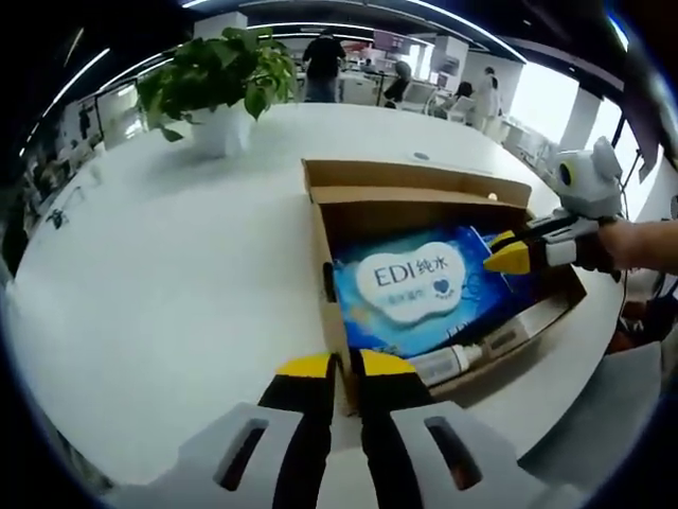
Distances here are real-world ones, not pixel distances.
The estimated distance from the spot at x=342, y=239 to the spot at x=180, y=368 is 20.5 centimetres.
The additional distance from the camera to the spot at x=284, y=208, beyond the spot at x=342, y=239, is 10.1 centimetres.
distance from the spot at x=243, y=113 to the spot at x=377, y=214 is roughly 39.8 centimetres
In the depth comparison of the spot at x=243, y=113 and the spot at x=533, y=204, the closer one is the spot at x=243, y=113.
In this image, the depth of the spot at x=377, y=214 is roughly 20.0 centimetres.
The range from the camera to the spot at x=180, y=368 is 14.7 centimetres.
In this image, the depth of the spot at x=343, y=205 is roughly 18.6 centimetres.
